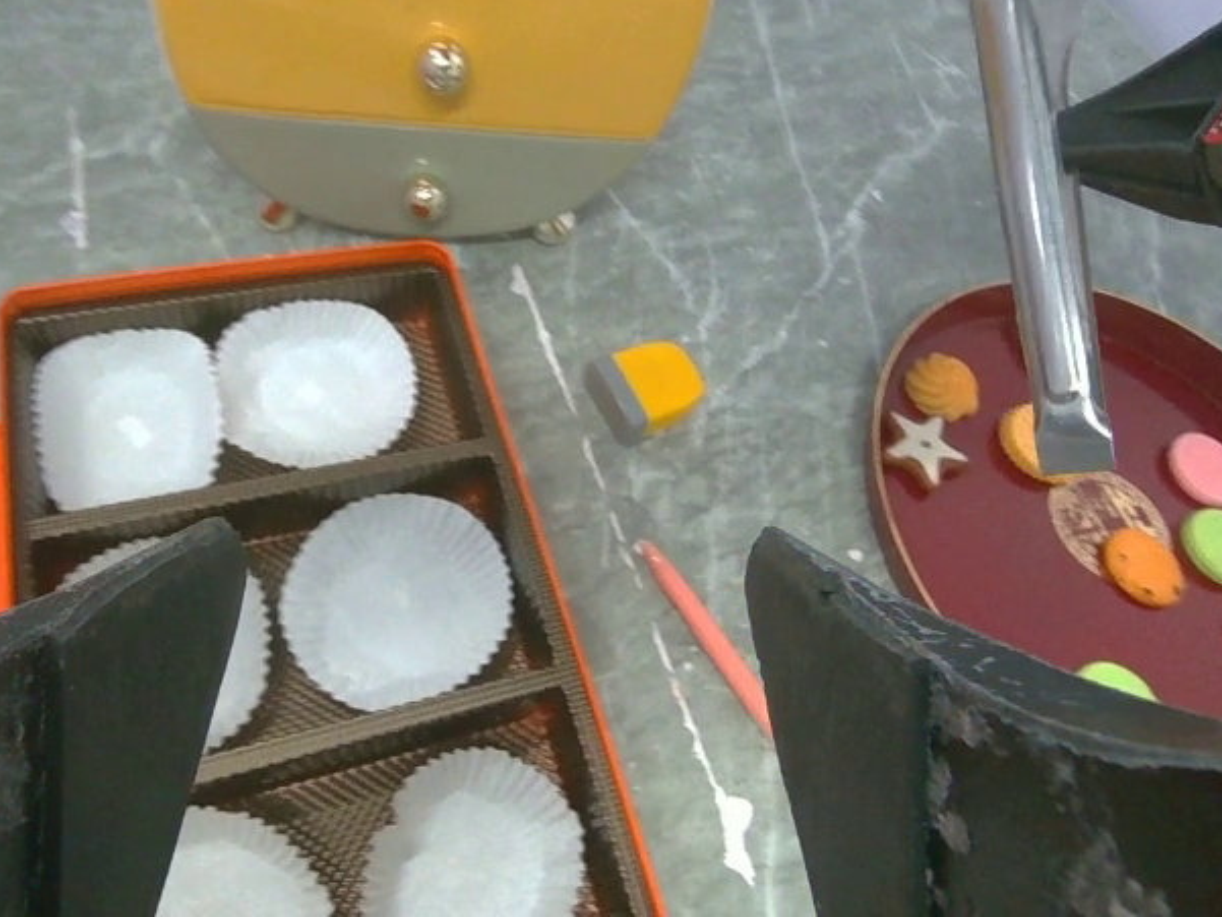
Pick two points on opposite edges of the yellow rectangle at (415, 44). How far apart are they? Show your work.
True size ~ 22.4 cm
Endpoints: (159, 18), (687, 73)
Apparent size = sqrt((687 - 159)**2 + (73 - 18)**2) = 531 px
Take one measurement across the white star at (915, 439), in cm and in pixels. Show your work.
True size ~ 4.0 cm
Endpoints: (895, 413), (942, 474)
Apparent size = sqrt((942 - 895)**2 + (474 - 413)**2) = 77 px
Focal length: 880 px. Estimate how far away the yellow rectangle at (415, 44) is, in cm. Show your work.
Distance from the camera = focal length * true size / apparent size = 880 * 22.4 / 531 = 37.1 cm
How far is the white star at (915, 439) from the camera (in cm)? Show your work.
Distance from the camera = focal length * true size / apparent size = 880 * 4.0 / 77 = 45.7 cm
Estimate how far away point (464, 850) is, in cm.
33.9
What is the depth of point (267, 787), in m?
0.33
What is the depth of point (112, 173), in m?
0.48
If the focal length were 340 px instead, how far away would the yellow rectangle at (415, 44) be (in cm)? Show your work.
Distance from the camera = focal length * true size / apparent size = 340 * 22.4 / 531 = 14.3 cm
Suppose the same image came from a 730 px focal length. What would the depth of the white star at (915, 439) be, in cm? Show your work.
Distance from the camera = focal length * true size / apparent size = 730 * 4.0 / 77 = 37.9 cm
